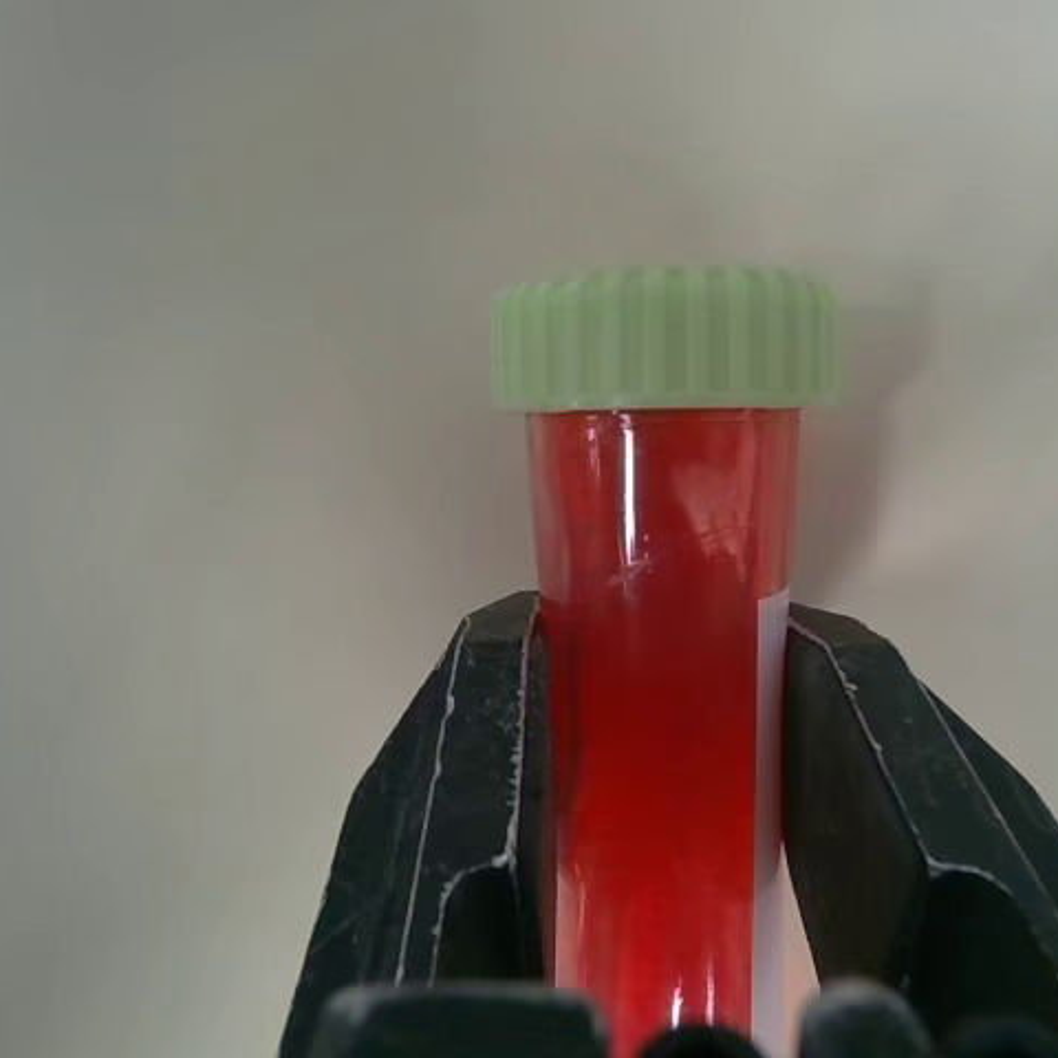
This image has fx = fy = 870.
What's the minimum gripper opening that fits around the green cap?
=> 12 millimeters
If you measured the green cap with a tape, what would you get along its longest side?
=> 31 millimeters
the depth at the test tube?
=> 74 millimeters
